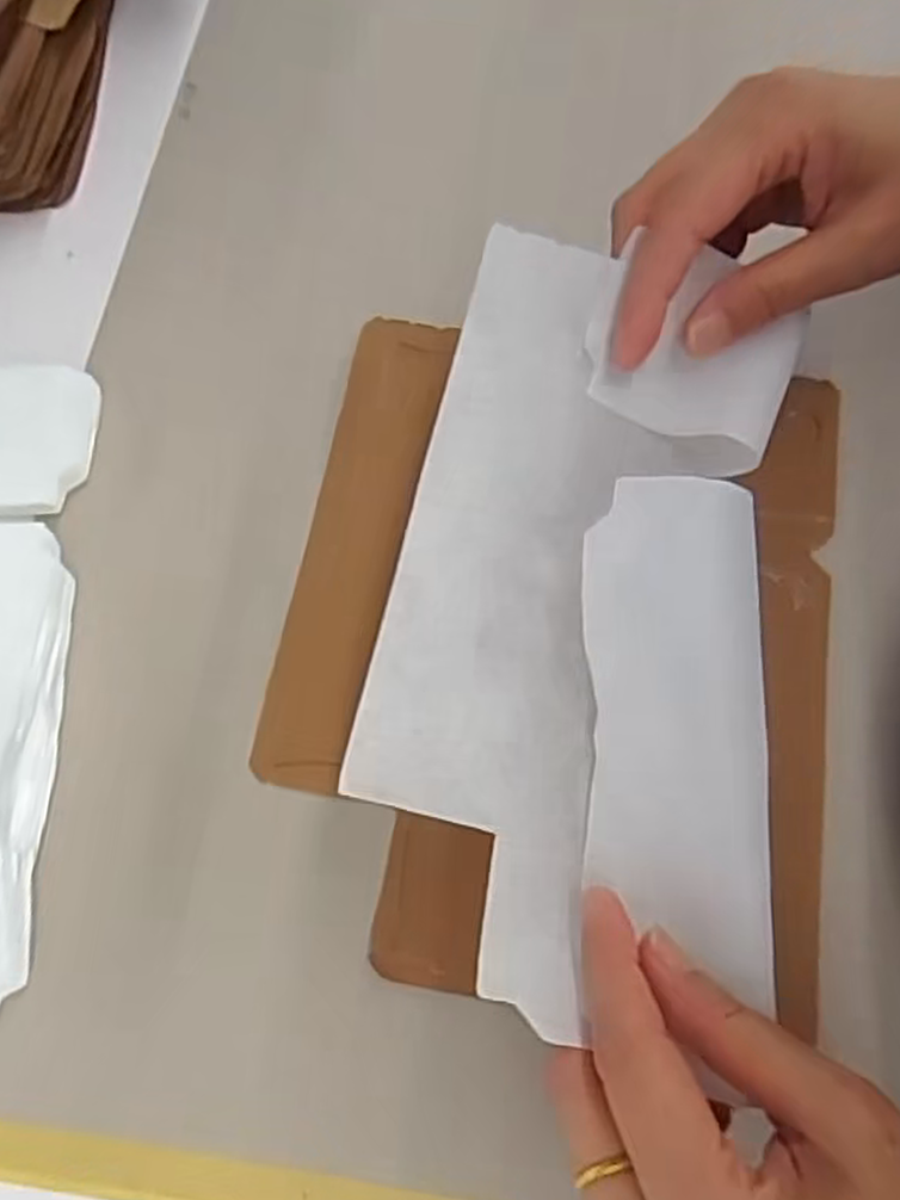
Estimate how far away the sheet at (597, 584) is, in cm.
24.8
